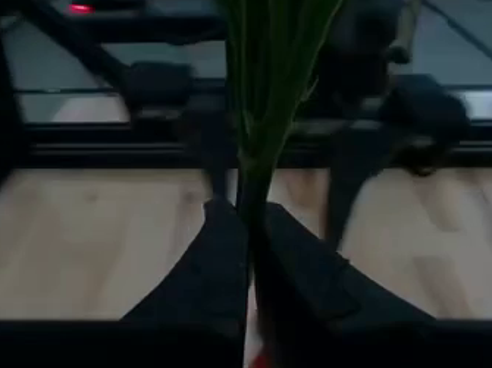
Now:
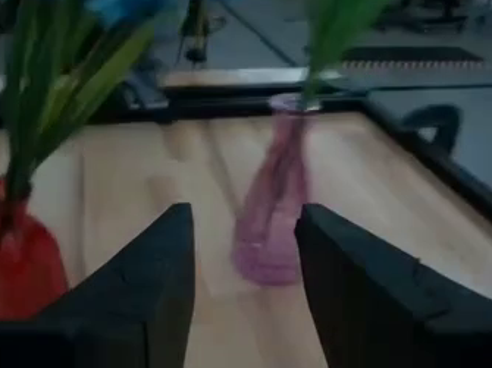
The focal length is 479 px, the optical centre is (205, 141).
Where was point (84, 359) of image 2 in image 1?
on the gripper
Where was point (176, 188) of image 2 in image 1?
[454, 275]
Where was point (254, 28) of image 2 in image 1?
[441, 11]
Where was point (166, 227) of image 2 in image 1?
on the gripper
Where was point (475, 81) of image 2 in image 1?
out of view
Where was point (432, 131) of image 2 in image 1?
out of view
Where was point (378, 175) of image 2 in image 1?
out of view
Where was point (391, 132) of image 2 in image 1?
out of view
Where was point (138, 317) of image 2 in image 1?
on the gripper
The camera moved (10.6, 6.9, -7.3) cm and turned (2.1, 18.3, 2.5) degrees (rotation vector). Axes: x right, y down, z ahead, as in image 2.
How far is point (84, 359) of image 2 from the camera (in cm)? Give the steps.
In image 1: it moves with the camera, so can't triangulate
Estimated depth ≈ 3.6 cm
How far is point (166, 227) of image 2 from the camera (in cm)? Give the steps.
In image 1: it moves with the camera, so can't triangulate
Estimated depth ≈ 8.8 cm
